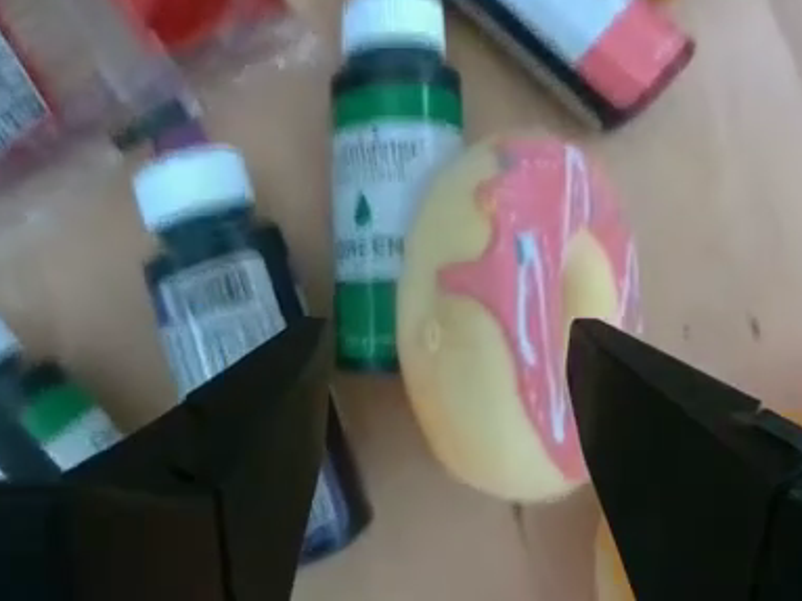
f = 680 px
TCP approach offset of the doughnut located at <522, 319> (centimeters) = 2.9
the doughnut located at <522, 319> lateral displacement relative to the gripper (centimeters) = right 1.8
